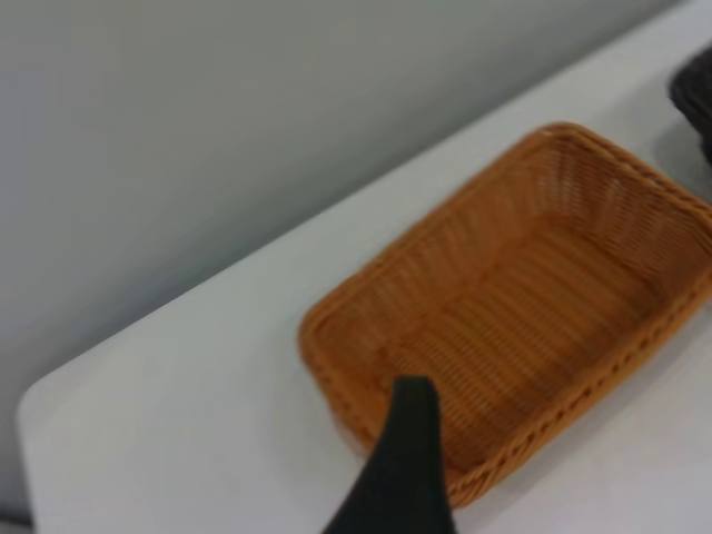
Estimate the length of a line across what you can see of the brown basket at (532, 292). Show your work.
Physical size: about 32.0 cm
Edge pixels: (356, 435), (667, 180)
Apparent size = sqrt((667 - 356)^2 + (435 - 180)^2) = 402 px
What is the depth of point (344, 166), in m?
0.765
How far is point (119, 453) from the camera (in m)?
0.687
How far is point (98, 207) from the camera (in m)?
0.652
